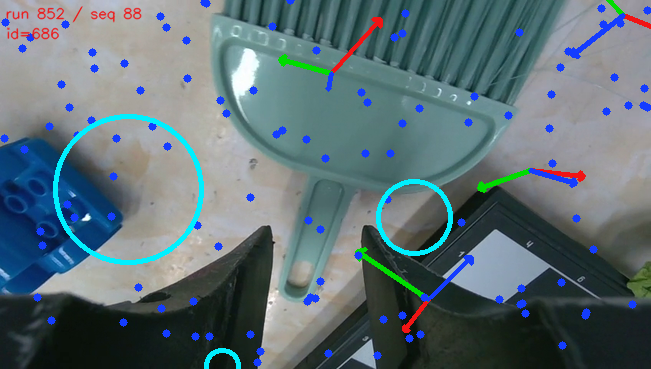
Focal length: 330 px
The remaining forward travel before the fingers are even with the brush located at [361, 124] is 3 cm.
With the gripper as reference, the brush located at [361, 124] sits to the right.
